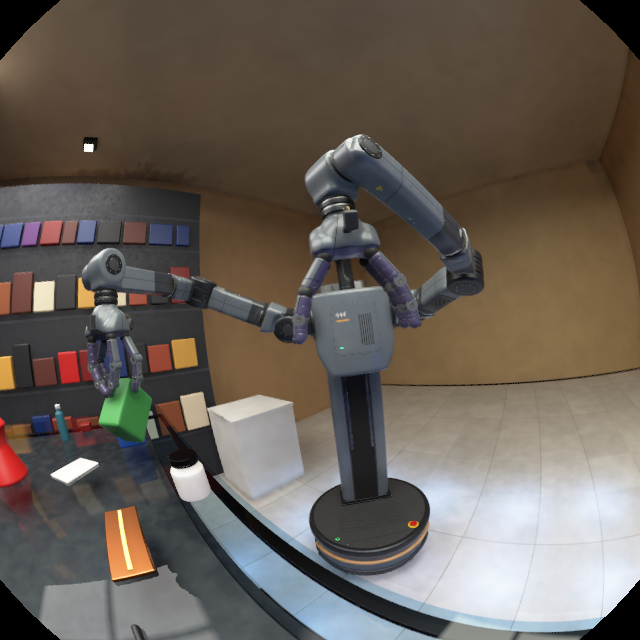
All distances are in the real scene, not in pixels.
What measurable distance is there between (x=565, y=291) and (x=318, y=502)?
3733 mm

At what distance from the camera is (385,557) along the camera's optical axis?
66.1 centimetres

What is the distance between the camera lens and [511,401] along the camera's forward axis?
220.1cm

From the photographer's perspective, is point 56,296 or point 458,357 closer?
point 56,296

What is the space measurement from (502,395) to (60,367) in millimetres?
4386

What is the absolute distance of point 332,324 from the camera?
0.851 m

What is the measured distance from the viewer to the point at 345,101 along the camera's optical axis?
1.478m

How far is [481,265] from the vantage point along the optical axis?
53.2 cm

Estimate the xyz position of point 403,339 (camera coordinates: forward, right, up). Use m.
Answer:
(4.055, 1.421, -0.332)

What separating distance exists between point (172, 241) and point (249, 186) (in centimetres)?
137.1

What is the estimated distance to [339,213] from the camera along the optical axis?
0.362 meters

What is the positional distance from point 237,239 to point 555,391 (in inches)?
170.05

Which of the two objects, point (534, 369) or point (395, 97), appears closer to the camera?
point (395, 97)

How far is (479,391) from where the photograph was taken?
112.00 inches

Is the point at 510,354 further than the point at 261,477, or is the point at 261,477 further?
the point at 510,354

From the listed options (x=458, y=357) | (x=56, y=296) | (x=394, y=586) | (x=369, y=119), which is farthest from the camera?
(x=458, y=357)

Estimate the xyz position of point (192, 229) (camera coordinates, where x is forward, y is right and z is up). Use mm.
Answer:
(1884, -1119, 795)

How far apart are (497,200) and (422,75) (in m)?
2.411

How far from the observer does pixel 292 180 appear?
2661mm

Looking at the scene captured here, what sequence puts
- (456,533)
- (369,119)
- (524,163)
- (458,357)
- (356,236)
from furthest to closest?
(458,357) → (524,163) → (369,119) → (456,533) → (356,236)

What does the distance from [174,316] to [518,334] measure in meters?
4.062

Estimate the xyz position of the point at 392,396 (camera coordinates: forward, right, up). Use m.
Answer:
(3.531, 1.098, -1.159)

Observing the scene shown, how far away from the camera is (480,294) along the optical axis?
309.0 centimetres
